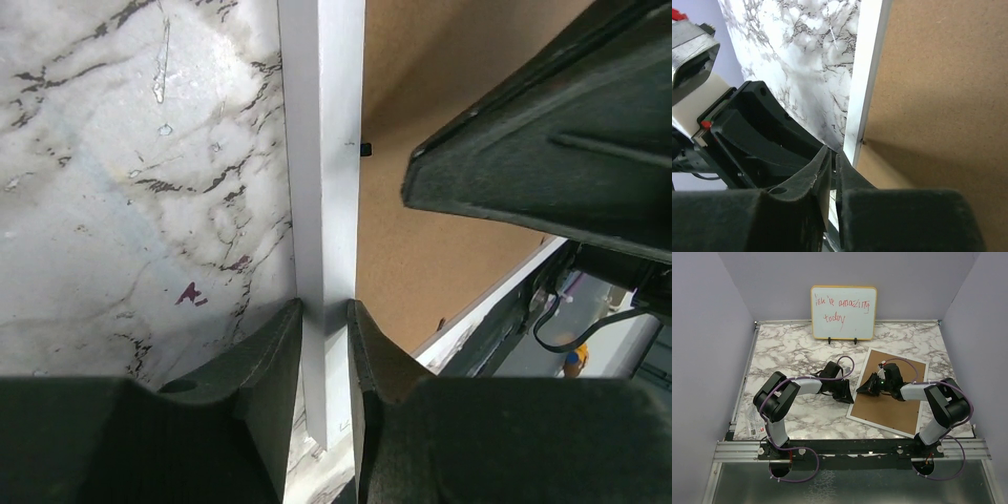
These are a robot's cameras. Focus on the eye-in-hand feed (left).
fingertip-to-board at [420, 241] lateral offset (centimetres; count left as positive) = -4.3
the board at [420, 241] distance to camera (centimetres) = 18.5
